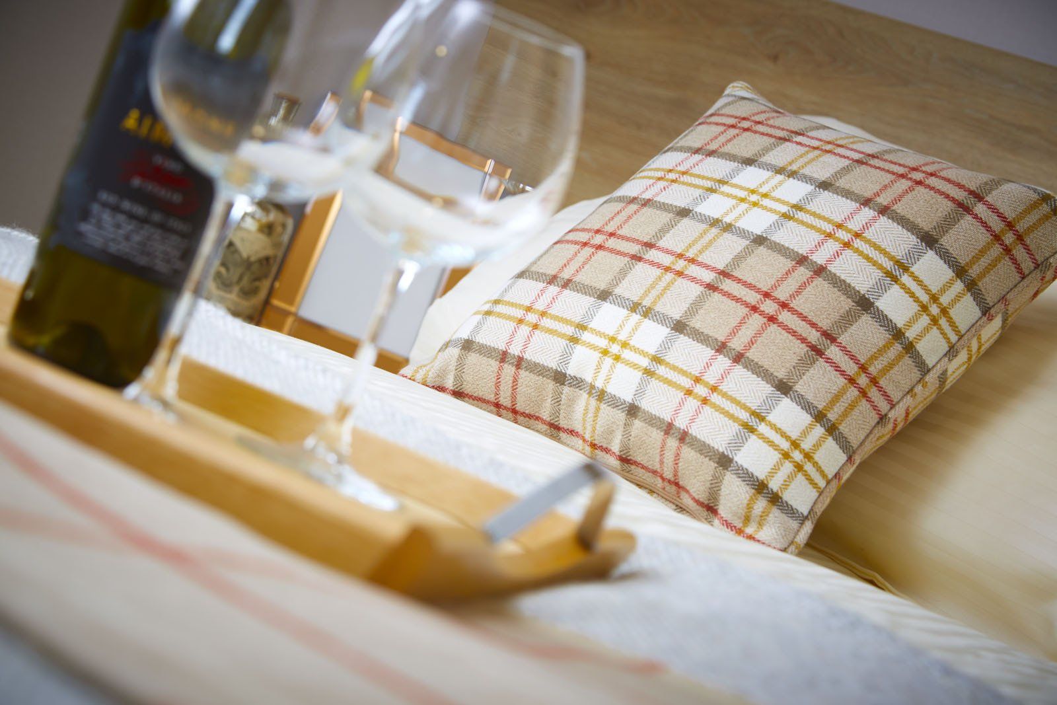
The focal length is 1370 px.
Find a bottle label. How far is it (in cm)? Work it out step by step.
Position in the image: (133, 182)
Opposite edges: (125, 34), (142, 277)
Apparent span = sqrt((142 - 125)^2 + (277 - 34)^2) = 244 px
Real span ≈ 10.9 cm
Distance from the camera = focal length * real span / apparent span = 1370 * 10.9 / 244 = 61.2 cm
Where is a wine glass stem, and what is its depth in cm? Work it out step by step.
Position in the image: (188, 299)
Opposite edges: (146, 401), (232, 193)
Apparent span = sqrt((232 - 146)^2 + (401 - 193)^2) = 225 px
Real span ≈ 9.6 cm
Distance from the camera = focal length * real span / apparent span = 1370 * 9.6 / 225 = 58.5 cm
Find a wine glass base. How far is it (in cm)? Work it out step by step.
Position in the image: (325, 472)
Opposite edges: (242, 435), (399, 505)
Apparent span = sqrt((399 - 242)^2 + (505 - 435)^2) = 172 px
Real span ≈ 7.2 cm
Distance from the camera = focal length * real span / apparent span = 1370 * 7.2 / 172 = 57.3 cm
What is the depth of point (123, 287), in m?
0.625
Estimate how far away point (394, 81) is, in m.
0.582
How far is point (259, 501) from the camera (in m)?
0.500
